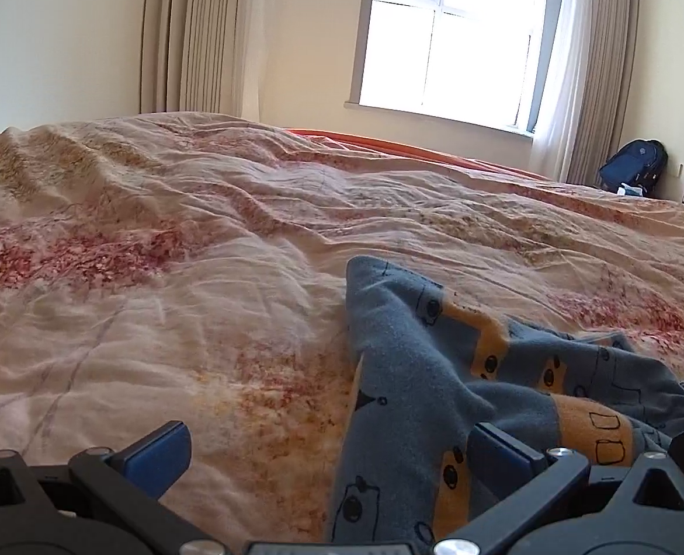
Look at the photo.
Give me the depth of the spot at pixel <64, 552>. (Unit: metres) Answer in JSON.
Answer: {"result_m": 0.047}
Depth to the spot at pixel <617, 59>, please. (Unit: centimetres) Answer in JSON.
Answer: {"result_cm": 221.2}
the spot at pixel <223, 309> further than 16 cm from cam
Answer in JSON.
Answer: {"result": true}
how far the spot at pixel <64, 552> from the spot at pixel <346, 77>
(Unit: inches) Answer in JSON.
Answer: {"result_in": 109.8}
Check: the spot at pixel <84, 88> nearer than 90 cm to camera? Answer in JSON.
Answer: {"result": false}
